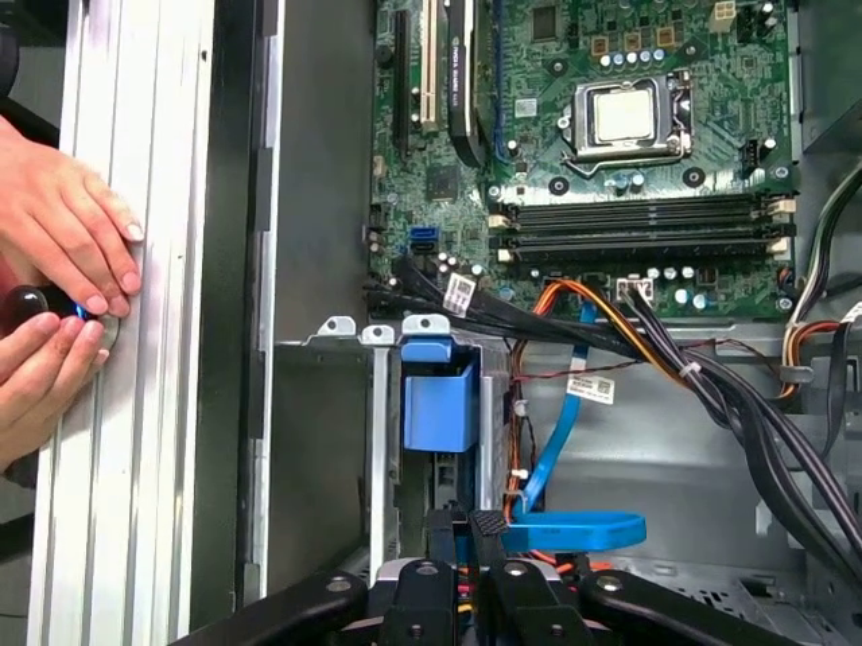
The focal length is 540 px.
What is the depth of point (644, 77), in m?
0.312
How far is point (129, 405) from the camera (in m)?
0.418
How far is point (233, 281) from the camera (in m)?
0.195
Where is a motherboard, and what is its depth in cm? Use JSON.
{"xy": [597, 141], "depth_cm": 31.7}
